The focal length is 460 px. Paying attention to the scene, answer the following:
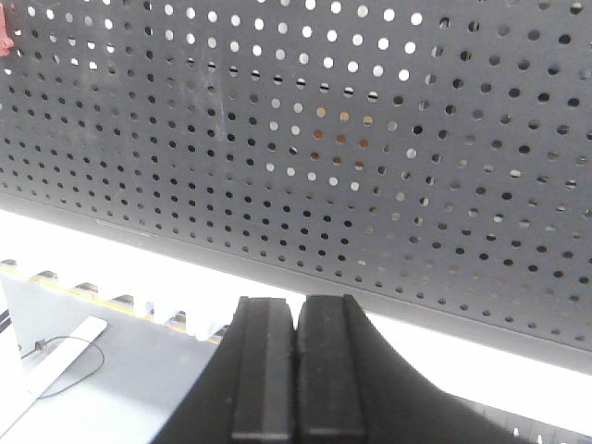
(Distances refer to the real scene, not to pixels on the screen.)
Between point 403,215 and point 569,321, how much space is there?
0.140m

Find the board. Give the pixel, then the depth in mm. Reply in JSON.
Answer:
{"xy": [388, 139], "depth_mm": 307}

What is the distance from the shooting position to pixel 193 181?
367 millimetres

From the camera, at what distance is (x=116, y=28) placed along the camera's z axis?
0.329 meters

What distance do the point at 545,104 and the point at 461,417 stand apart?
0.843ft

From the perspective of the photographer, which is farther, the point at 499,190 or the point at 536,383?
the point at 536,383

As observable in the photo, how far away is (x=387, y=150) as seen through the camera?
0.313m

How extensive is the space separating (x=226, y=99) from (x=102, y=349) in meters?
1.245

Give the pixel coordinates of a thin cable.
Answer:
(56, 338)

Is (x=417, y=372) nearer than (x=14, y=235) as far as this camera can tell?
Yes

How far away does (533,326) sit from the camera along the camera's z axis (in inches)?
13.51

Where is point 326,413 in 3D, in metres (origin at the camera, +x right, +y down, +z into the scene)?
(0.004, 0.031, 0.070)

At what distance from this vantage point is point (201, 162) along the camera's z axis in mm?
357

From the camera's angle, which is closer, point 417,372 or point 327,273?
point 417,372

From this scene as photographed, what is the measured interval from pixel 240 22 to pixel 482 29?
149 mm

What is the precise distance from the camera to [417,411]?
2.64 inches

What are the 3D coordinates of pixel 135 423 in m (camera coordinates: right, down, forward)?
(-0.405, 0.538, 1.160)

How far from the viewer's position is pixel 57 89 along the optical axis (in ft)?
1.197

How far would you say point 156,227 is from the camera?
40.1 centimetres
